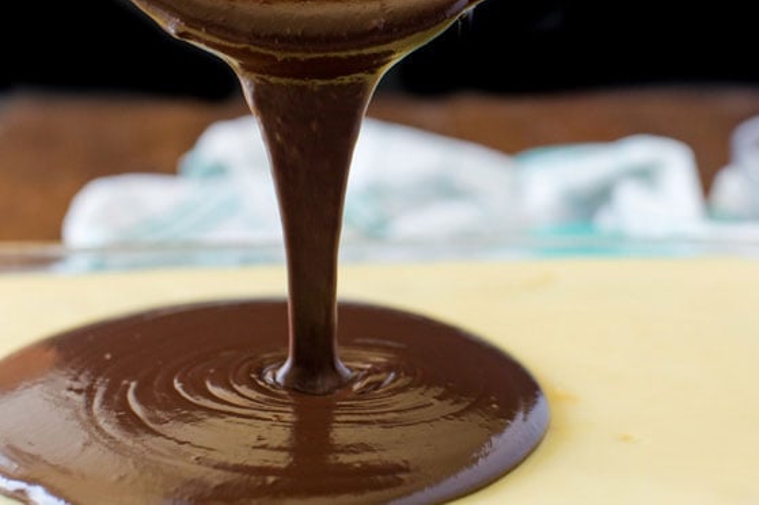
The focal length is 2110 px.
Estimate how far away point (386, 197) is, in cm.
100.4
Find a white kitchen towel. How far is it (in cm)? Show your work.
Pixel: (399, 192)
Edges: (73, 202), (698, 181)
Apparent size = √((698 - 73)² + (202 - 181)²) = 625 px
Actual size ≈ 30.0 cm
Distance = focal length · actual size / apparent size = 2110 · 30.0 / 625 = 101.3 cm
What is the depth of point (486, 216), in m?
0.992
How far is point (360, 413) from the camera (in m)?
0.676
